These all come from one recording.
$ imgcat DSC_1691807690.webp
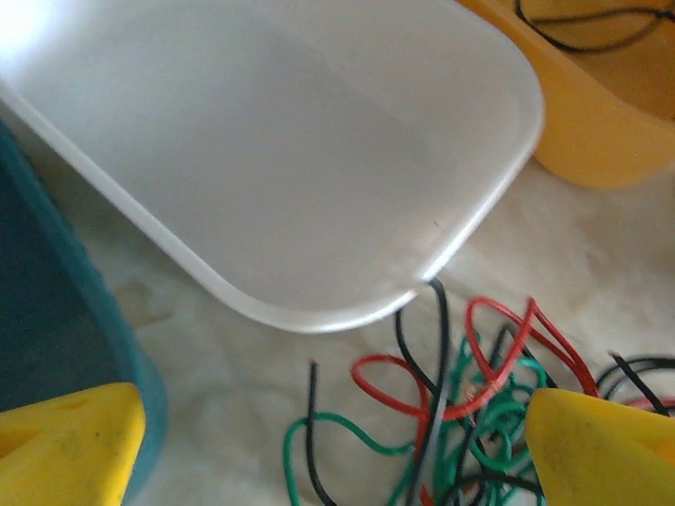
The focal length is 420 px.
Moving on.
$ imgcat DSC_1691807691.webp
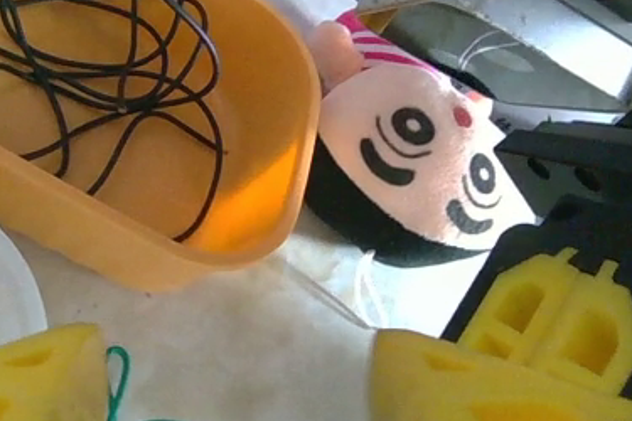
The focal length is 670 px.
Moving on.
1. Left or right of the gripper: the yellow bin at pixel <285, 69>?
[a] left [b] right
[b]
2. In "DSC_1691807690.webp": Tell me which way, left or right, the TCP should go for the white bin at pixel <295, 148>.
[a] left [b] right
[a]
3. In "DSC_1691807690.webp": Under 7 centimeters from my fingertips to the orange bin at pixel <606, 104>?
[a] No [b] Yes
[a]
